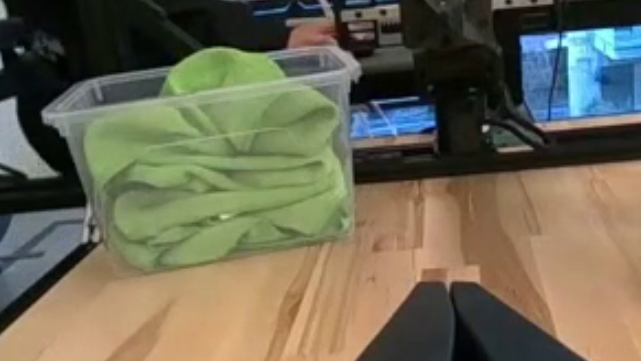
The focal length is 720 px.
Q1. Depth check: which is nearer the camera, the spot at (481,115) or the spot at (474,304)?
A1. spot at (474,304)

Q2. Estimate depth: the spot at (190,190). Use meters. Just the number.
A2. 0.611

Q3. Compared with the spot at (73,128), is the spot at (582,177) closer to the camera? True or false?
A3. False.

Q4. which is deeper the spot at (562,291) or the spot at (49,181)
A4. spot at (49,181)

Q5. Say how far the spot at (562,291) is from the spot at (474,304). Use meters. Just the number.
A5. 0.425

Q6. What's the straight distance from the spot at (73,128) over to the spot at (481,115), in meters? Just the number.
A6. 0.406

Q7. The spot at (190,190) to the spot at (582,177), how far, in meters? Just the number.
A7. 0.381

